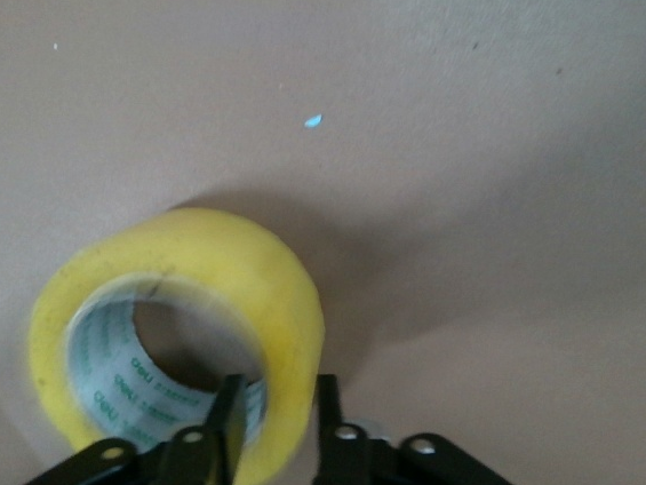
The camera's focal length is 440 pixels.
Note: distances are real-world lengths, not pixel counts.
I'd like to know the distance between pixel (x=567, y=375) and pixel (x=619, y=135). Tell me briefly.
Around 10.1 cm, point to point.
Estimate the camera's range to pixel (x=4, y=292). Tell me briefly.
22.0 cm from the camera.
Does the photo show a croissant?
no
